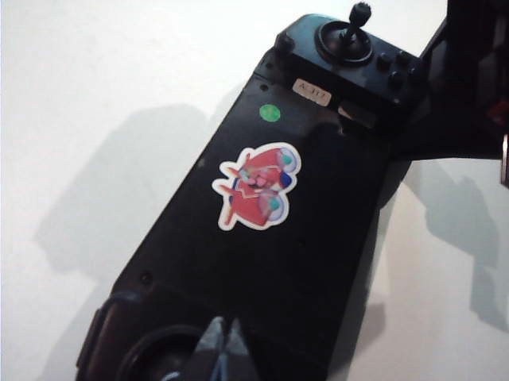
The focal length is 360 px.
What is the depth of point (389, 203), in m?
0.204
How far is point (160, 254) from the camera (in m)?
0.133
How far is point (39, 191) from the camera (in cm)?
15.3
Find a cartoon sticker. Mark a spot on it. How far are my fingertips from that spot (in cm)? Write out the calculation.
Where the fingertips would meet: pixel (225, 336), depth ≈ 9.5 cm
Cartoon sticker: pixel (262, 176), depth ≈ 15.6 cm
Forward = object depth − fingertip depth = 15.6 − 9.5 = 6.1 cm
Right of the fingertips ≈ 1.0 cm
Down from the fingertips ≈ -4.4 cm
Straight-line distance = √(forward² + right² + down²) = √(6.1² + 1.0² + (-4.4)²) = 7.6 cm
